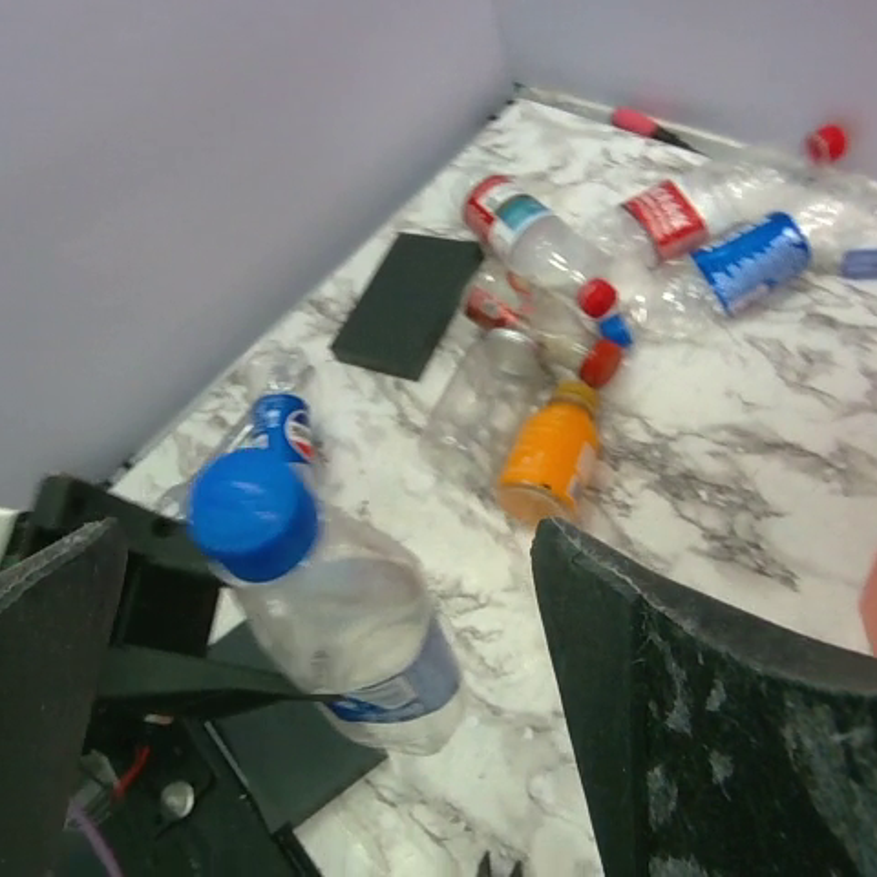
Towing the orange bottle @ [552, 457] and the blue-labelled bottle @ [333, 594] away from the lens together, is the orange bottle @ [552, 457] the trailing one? no
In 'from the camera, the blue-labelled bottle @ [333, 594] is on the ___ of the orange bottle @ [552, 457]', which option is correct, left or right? left
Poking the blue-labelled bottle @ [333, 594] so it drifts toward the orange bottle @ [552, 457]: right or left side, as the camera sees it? left
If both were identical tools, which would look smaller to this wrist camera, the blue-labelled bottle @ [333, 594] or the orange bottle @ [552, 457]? the orange bottle
